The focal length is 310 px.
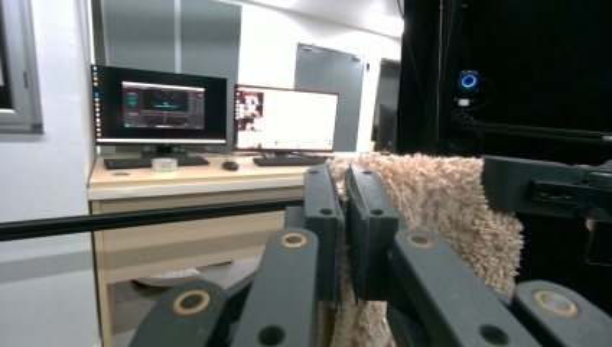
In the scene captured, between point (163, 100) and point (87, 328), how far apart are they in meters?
1.023

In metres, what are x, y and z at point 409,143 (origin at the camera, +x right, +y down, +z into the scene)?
(0.487, -0.142, 1.486)

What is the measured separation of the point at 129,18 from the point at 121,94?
16.93 inches

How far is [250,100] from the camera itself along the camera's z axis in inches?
66.20

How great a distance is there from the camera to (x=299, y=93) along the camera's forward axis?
1.775 metres

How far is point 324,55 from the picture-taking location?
4755 mm

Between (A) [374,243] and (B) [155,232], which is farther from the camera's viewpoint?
(B) [155,232]

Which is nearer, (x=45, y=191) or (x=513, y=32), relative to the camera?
(x=45, y=191)

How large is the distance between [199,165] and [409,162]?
146.9 cm

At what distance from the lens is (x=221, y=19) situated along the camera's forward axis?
177.6 centimetres

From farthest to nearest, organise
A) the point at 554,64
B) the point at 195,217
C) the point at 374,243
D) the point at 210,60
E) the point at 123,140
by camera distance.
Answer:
the point at 210,60, the point at 123,140, the point at 554,64, the point at 195,217, the point at 374,243

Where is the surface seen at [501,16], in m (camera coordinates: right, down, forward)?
(0.810, -0.652, 1.290)

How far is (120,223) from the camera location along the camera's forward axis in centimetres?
89.2

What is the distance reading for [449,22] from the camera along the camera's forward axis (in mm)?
1324

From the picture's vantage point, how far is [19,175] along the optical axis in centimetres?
98.1

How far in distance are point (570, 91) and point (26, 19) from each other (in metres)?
1.813

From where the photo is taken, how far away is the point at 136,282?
1771mm
